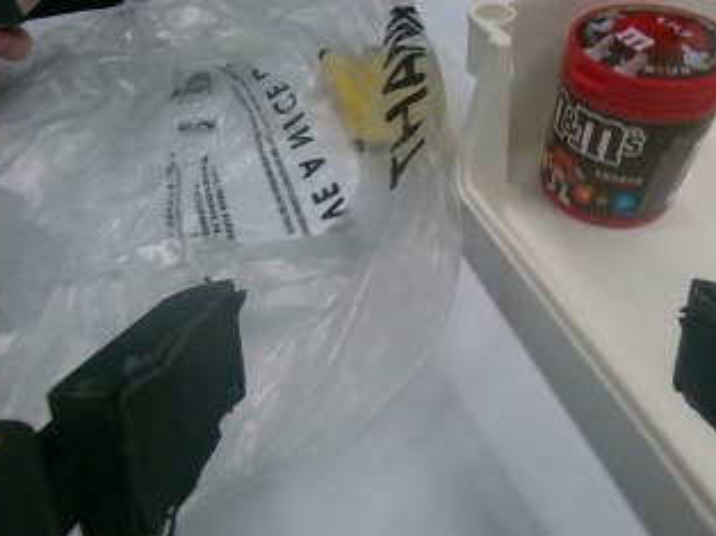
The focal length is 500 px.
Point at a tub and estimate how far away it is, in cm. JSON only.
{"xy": [637, 108], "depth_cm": 18.0}
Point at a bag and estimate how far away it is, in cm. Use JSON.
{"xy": [217, 172], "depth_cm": 25.6}
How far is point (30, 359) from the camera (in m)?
0.164
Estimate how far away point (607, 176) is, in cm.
20.7
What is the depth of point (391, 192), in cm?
22.1
